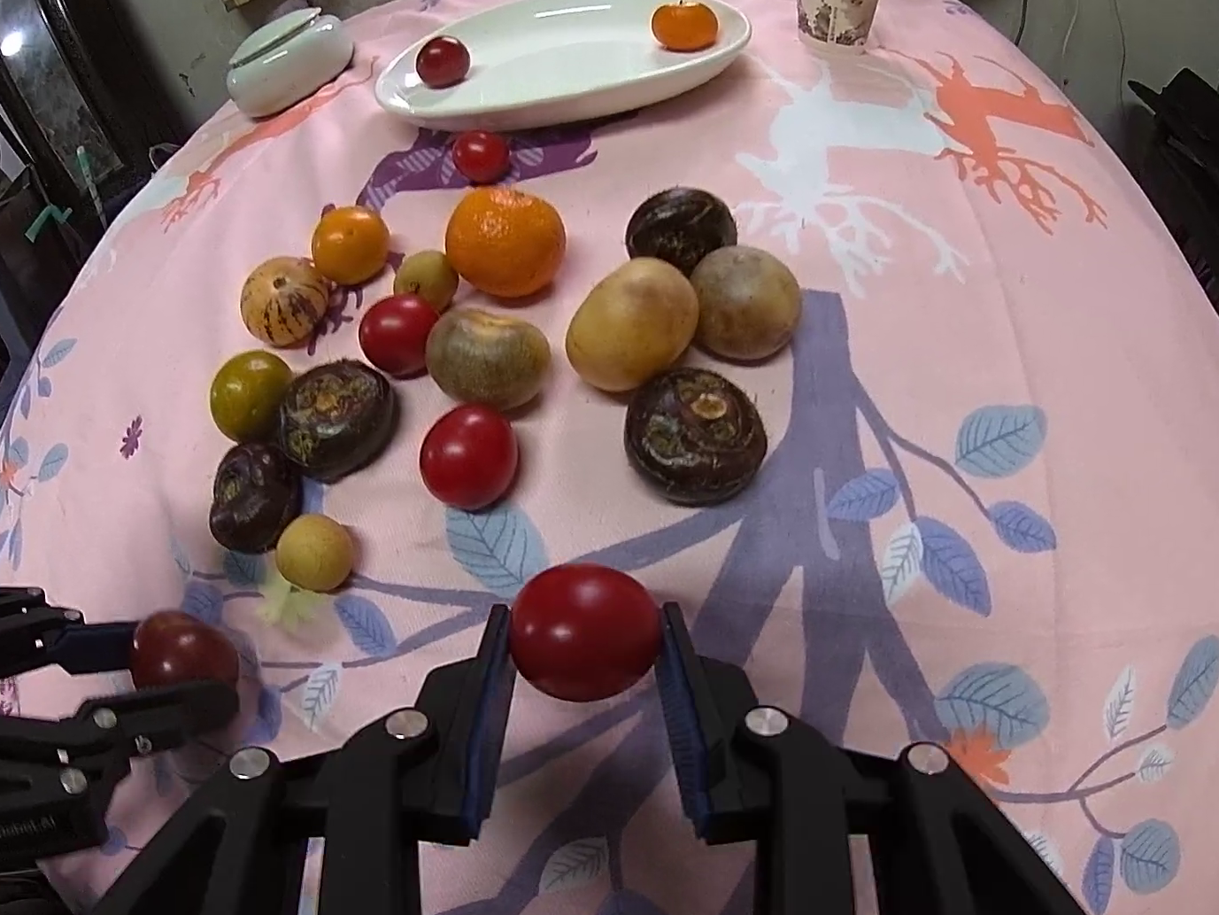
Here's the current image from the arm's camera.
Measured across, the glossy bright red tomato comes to 1.2 in.
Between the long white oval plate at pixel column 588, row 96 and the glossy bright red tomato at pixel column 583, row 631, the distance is 9.8 in.
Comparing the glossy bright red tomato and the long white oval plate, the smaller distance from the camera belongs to the glossy bright red tomato.
